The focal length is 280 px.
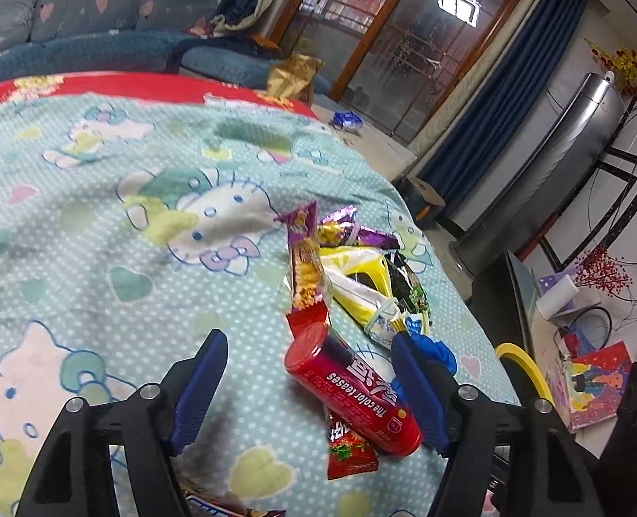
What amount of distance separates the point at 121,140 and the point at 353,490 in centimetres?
33.1

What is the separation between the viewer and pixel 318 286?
0.20 meters

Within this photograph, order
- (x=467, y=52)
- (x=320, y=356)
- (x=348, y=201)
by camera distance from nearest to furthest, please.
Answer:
1. (x=320, y=356)
2. (x=348, y=201)
3. (x=467, y=52)

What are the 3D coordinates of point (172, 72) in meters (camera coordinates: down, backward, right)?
(-1.248, -1.398, -0.959)

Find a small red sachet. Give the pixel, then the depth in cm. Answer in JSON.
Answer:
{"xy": [350, 452], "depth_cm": 12.4}

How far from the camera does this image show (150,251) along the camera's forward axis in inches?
6.18

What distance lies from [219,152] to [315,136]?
0.557 feet

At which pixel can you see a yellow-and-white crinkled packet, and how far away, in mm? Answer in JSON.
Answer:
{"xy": [361, 284], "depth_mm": 207}

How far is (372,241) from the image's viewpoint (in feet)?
0.79

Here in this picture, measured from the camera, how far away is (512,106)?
4.514 ft

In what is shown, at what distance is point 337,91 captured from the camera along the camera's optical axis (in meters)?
2.11

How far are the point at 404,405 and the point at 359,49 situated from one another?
97.86 inches

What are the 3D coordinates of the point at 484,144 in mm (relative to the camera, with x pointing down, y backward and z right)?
(-780, -1588, 1136)

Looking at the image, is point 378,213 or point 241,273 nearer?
point 241,273

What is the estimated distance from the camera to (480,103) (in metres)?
1.49

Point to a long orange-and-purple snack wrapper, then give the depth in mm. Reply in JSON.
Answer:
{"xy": [306, 261], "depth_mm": 199}

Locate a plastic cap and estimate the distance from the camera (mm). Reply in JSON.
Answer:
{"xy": [352, 387], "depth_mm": 118}

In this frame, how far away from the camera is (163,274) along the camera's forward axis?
0.514ft

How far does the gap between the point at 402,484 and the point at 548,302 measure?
112.8 cm

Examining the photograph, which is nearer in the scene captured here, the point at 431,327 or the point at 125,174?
the point at 125,174

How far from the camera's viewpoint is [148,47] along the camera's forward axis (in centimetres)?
118.5
